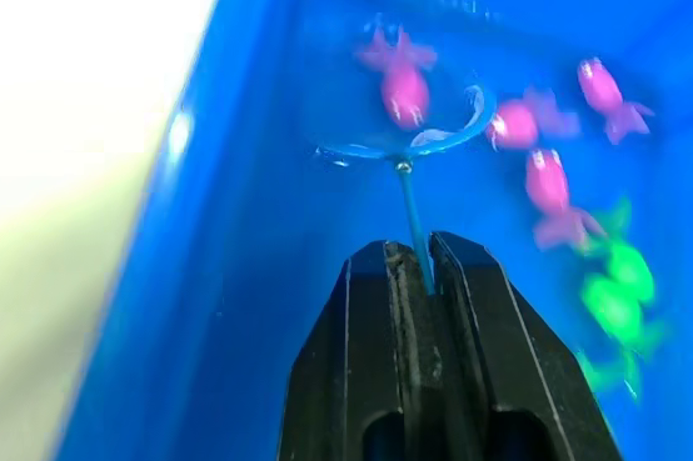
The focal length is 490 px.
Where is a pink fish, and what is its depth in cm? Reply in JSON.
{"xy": [599, 86], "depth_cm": 20.6}
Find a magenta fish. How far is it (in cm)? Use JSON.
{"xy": [566, 224], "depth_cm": 18.5}
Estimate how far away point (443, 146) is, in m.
0.15
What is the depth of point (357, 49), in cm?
19.0
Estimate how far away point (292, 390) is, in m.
0.06
